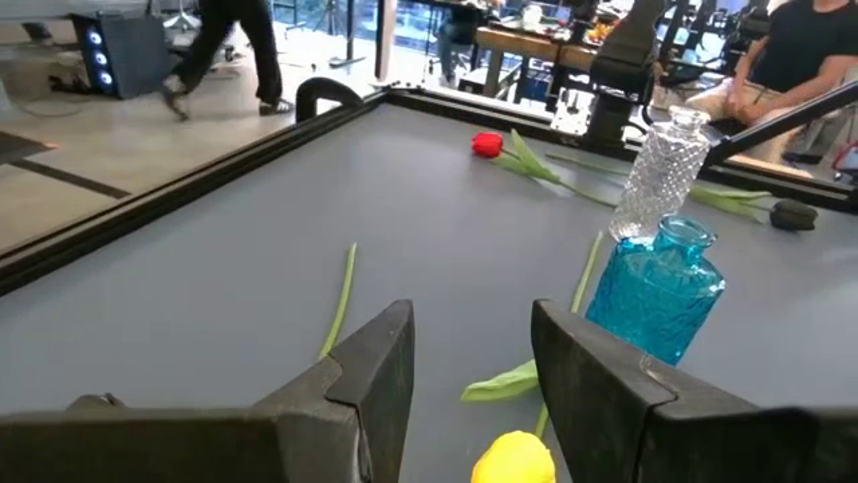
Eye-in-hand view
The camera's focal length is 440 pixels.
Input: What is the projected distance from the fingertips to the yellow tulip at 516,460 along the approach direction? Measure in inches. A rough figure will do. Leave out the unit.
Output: 2
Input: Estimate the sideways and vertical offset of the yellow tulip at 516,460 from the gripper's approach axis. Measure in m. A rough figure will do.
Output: right 0.03, down 0.11
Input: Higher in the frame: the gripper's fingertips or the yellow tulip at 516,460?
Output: the gripper's fingertips
